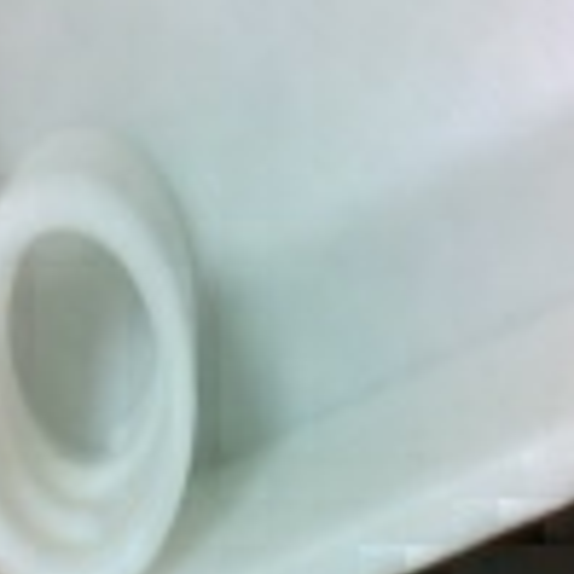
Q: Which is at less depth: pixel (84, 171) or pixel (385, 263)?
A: pixel (84, 171)
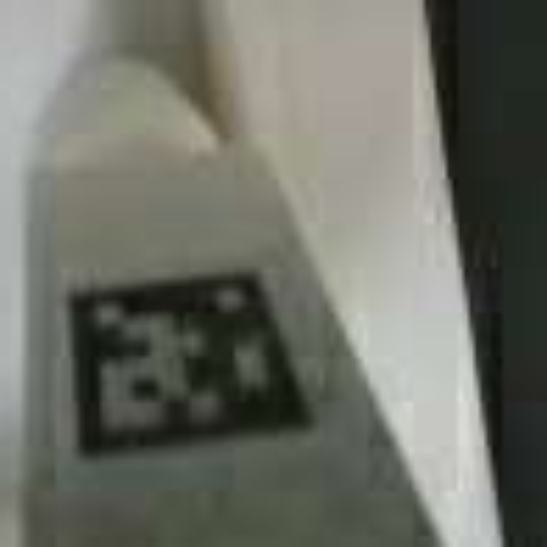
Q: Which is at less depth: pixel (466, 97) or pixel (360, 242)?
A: pixel (360, 242)
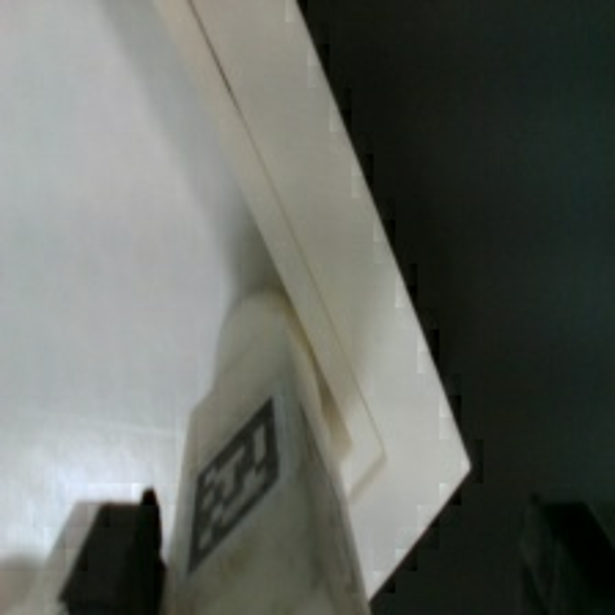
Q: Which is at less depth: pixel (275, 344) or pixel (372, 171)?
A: pixel (275, 344)
